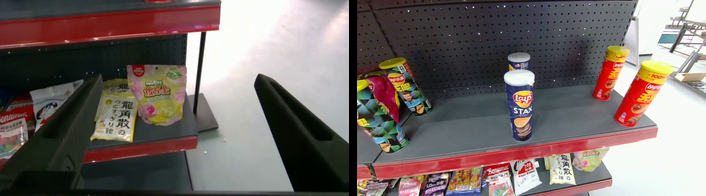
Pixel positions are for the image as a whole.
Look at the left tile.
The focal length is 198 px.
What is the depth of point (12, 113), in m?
0.658
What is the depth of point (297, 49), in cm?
176.3
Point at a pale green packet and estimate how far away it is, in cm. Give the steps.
Location: (156, 94)
Endpoints: (134, 94), (185, 95)
Apparent span = √((185 - 134)² + (95 - 94)²) = 51 px
True span ≈ 15.4 cm
Distance = focal length · true span / apparent span = 198 · 15.4 / 51 = 59.8 cm
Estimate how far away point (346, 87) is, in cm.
147.8
